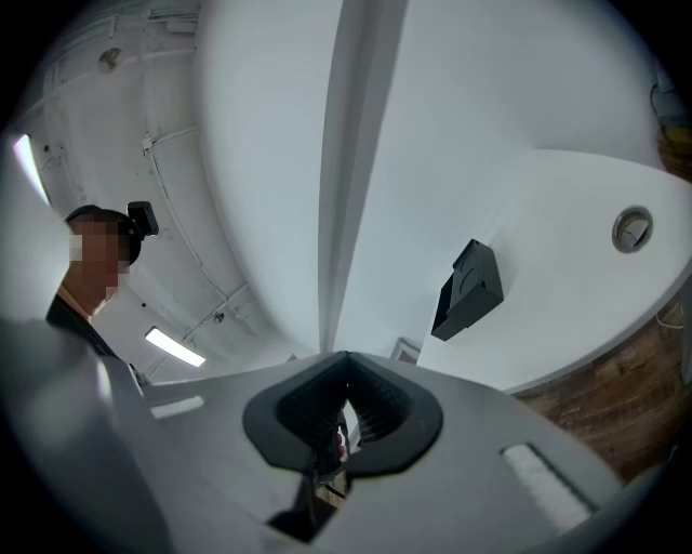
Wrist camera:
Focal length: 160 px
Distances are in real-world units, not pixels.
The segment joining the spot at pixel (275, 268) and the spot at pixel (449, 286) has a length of 1.4 m.
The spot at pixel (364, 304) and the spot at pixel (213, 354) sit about 3.3 m from each other.
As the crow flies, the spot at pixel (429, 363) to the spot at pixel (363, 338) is 1.2 m.
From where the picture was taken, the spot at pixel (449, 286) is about 0.6 m away.
